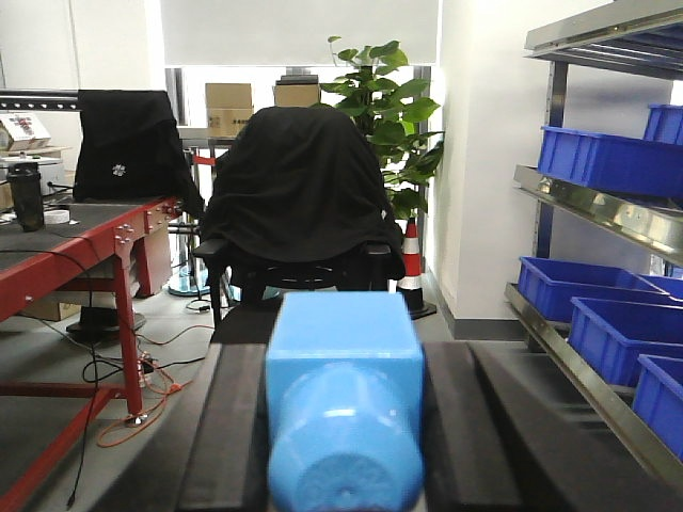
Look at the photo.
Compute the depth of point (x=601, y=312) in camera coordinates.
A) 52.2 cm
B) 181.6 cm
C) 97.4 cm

B) 181.6 cm

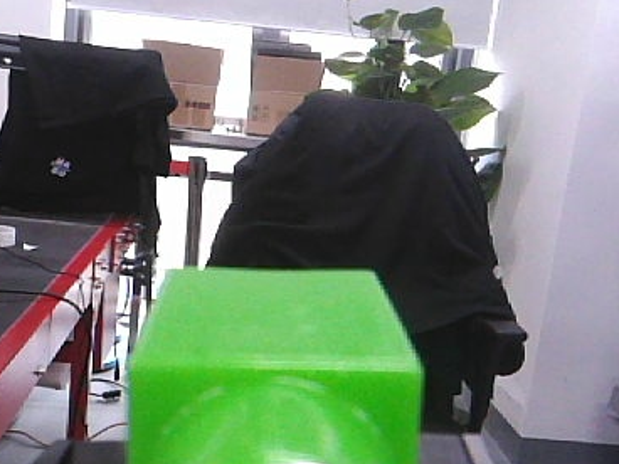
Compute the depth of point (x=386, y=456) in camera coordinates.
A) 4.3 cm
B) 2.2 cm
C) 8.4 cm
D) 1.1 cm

C) 8.4 cm

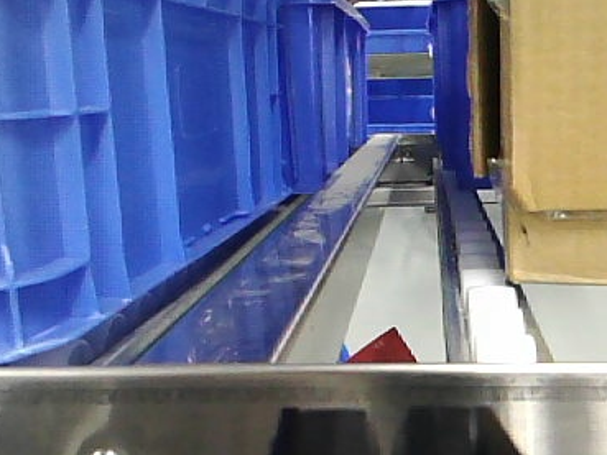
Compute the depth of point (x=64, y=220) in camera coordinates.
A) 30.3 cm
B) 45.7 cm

A) 30.3 cm

